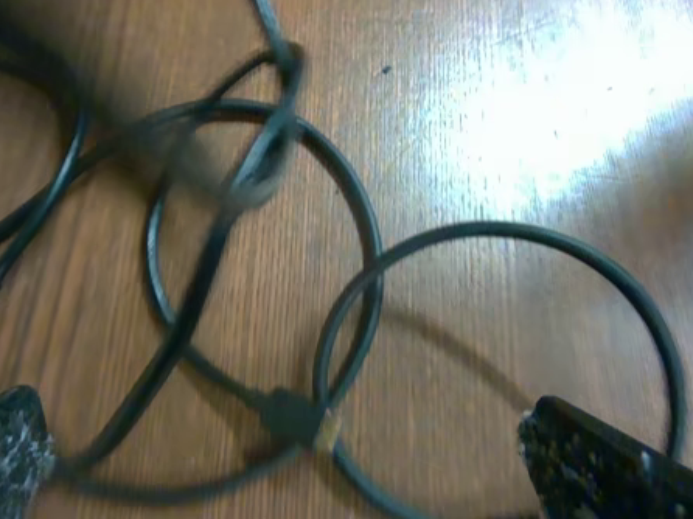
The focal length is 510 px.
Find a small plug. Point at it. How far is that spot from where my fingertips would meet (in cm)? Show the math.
Where the fingertips would meet: pixel (291, 419), depth ≈ 9.5 cm
Small plug: pixel (300, 423), depth ≈ 18.6 cm
Ahead = object depth - fingertip depth = 18.6 - 9.5 = 9.1 cm
Right of the fingertips ≈ 0.3 cm
Down from the fingertips ≈ 3.4 cm
Distance = √(ahead² + right² + down²) = √(9.1² + 0.3² + 3.4²) = 9.7 cm
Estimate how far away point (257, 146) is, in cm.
22.4
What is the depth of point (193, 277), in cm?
20.6
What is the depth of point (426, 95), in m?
0.232
